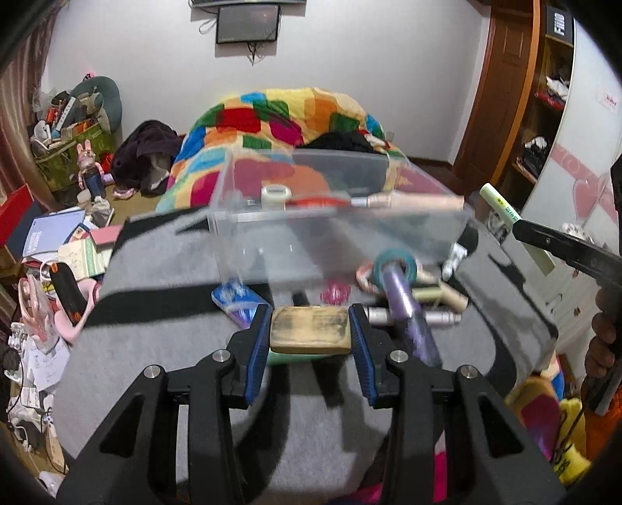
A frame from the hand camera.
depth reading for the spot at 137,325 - 151 mm
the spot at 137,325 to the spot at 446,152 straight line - 2801 mm
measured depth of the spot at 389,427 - 116 mm
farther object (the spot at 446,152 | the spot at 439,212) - The spot at 446,152
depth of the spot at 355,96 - 1570 mm
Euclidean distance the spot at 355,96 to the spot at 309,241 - 1859 mm
